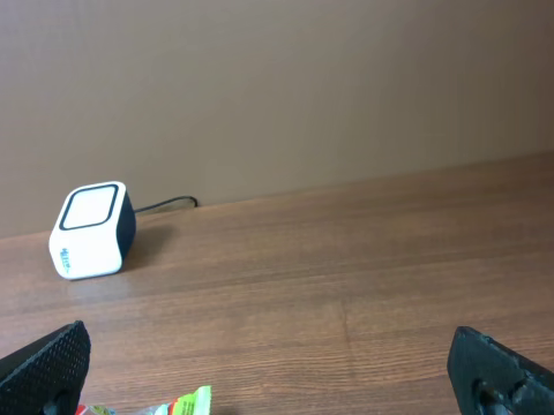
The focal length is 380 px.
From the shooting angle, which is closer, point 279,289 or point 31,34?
point 279,289

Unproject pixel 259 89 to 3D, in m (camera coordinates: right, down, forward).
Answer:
(-0.026, -0.174, 0.548)

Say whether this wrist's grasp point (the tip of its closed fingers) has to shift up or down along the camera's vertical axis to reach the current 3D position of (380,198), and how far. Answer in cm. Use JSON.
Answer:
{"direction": "up", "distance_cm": 4.7}

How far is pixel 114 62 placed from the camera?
1.724ft

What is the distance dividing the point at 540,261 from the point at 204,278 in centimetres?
35.6

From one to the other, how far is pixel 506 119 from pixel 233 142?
1.383 feet

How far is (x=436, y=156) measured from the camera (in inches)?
23.74

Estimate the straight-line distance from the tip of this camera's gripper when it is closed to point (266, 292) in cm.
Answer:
31.1

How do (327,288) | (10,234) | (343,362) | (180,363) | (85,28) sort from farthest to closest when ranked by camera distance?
(10,234) > (85,28) > (327,288) > (180,363) > (343,362)

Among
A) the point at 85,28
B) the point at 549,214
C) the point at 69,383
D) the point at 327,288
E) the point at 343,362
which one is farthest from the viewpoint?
the point at 85,28

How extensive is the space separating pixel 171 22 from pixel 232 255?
0.328 meters

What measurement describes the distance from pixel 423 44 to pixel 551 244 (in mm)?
311

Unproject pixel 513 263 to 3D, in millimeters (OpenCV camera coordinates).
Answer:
(238, 57, 381)

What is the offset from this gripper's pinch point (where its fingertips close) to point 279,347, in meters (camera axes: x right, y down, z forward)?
(0.005, 0.089, 0.235)

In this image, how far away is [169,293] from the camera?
0.425m

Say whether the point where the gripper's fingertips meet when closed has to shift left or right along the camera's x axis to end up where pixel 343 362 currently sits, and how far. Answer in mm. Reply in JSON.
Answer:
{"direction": "right", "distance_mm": 56}

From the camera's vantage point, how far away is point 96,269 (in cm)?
47.5

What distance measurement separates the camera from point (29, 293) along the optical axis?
47.1 cm

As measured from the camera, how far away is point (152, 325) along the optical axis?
0.380 m

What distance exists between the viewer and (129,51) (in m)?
0.519

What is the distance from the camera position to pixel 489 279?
36.5 cm

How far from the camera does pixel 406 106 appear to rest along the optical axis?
0.566 meters

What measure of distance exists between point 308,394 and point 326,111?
0.406 metres

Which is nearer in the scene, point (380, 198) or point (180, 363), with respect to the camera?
point (180, 363)

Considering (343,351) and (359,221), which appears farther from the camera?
(359,221)

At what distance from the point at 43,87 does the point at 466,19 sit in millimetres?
610

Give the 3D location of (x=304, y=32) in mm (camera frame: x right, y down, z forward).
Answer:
(37, -242, 516)
